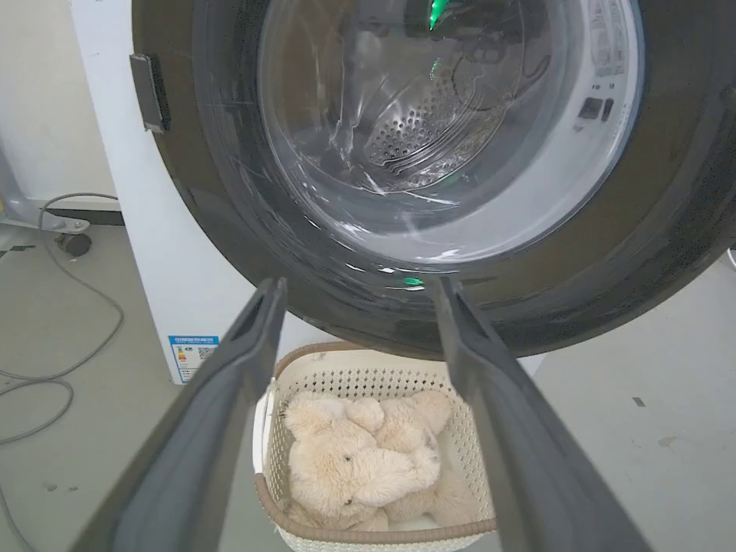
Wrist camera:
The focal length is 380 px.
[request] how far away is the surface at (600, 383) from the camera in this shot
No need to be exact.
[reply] 71 centimeters.
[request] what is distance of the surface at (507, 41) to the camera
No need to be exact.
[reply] 37 centimeters.
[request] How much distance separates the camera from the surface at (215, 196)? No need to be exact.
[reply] 36 centimeters.
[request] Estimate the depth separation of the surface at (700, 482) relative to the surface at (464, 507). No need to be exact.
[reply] 10 centimeters.
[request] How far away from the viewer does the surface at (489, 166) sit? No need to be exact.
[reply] 44 centimeters.
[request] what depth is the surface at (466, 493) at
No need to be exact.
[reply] 48 centimeters.
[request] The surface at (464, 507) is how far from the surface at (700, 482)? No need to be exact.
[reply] 42 centimeters.
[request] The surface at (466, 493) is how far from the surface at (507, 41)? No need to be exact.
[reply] 53 centimeters.
